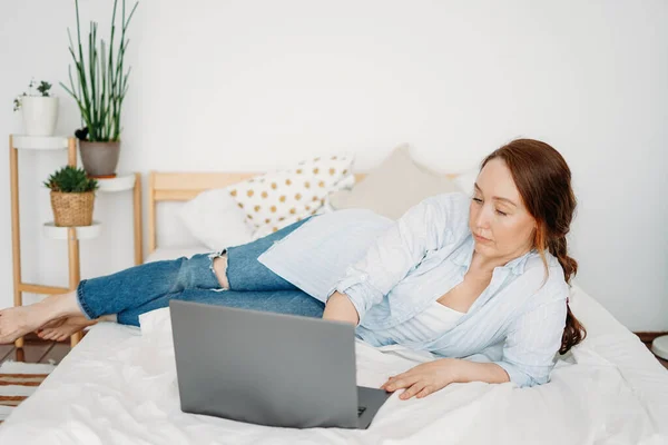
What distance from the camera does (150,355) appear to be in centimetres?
179

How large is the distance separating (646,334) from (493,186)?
2.09m

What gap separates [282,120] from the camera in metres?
3.07

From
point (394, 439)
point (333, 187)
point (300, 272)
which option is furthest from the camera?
point (333, 187)

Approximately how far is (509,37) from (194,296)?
1.87 meters

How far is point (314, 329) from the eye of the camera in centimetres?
128

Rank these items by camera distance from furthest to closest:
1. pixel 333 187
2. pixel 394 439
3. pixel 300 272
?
pixel 333 187 → pixel 300 272 → pixel 394 439

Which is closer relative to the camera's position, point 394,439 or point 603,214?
point 394,439

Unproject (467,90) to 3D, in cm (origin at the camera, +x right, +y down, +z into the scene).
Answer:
(57, -57, 312)

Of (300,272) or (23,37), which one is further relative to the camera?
(23,37)

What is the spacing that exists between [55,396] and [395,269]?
0.82m

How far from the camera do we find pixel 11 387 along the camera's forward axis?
8.20 ft

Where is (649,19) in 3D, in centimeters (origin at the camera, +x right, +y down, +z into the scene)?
(137, -88, 313)

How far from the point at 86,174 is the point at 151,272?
0.94 metres

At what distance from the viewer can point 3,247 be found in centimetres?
310

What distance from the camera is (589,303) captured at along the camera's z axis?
237 cm

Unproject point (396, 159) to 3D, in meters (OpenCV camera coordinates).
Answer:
(0.26, -0.26, 2.94)

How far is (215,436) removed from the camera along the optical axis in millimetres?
1376

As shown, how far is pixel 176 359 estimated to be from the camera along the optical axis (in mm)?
1422

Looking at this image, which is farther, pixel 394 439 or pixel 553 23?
pixel 553 23

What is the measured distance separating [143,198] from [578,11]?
203cm

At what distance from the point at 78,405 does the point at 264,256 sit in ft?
2.37

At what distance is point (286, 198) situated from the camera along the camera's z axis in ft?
9.41
